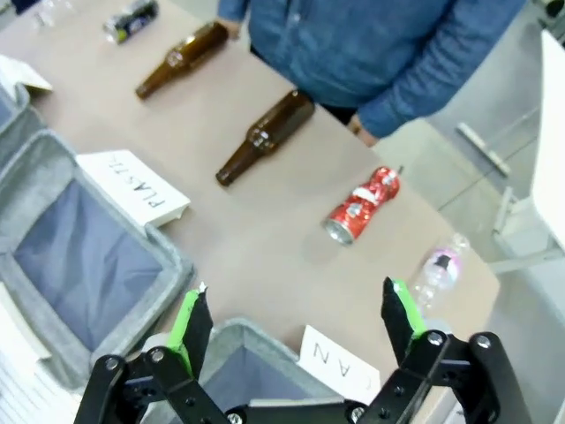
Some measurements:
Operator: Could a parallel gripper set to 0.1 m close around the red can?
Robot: yes
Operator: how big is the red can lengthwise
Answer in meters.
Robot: 0.139 m
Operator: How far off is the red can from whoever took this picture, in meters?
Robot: 0.449 m
